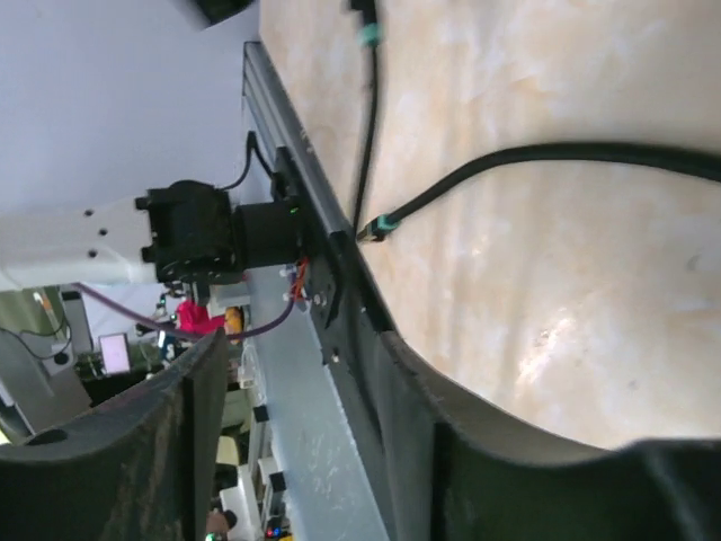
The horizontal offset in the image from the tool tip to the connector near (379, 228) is 5 centimetres right.
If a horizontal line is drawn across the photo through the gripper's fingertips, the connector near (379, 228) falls above it.
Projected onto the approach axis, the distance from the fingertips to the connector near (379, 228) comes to 15 centimetres.
